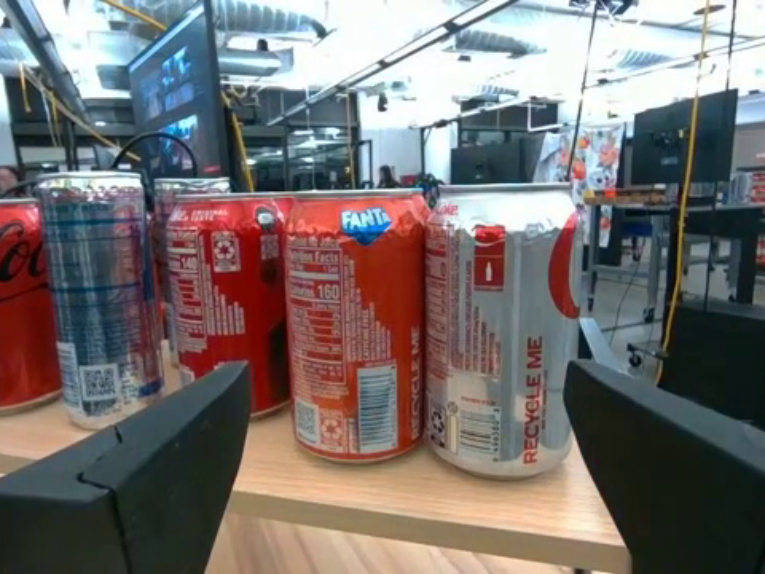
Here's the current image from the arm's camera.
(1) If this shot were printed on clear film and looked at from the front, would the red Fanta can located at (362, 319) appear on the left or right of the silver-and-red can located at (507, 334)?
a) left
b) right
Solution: a
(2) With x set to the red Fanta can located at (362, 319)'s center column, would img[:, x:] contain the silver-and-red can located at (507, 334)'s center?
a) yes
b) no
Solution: a
